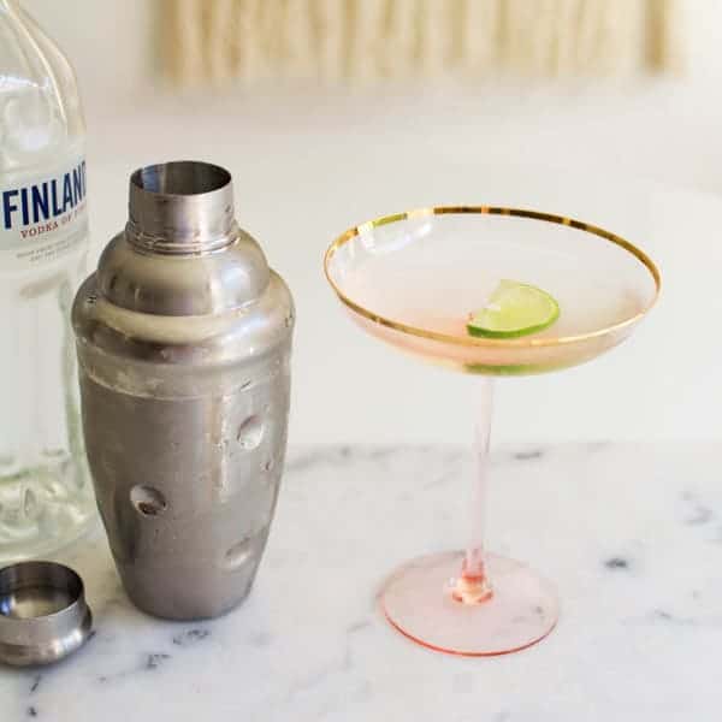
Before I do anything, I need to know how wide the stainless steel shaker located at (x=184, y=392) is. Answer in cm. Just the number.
7.4
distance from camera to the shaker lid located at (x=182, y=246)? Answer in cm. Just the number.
73.2
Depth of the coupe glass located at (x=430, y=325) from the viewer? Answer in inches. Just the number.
30.2
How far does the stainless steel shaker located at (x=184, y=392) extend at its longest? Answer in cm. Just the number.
16.2
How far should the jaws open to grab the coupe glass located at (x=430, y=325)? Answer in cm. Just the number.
10.3
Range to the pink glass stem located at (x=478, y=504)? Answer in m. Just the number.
0.799
